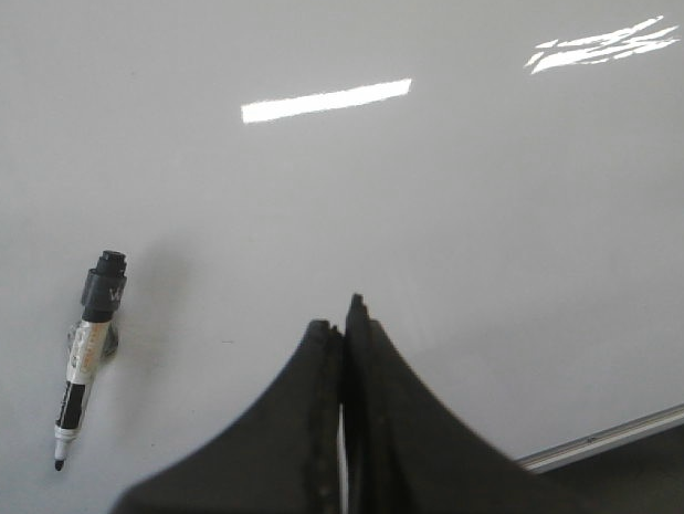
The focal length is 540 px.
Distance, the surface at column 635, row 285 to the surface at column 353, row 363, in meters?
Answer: 0.406 meters.
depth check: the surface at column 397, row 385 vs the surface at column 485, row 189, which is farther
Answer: The surface at column 485, row 189.
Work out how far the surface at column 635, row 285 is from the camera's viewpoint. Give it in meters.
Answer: 0.442 meters.
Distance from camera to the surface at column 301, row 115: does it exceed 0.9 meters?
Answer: No.
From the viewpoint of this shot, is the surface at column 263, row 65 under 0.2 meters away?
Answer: No.
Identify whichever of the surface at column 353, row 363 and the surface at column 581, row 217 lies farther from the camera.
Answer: The surface at column 581, row 217.
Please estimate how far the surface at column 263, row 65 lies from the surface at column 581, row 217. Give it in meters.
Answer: 0.264 meters.
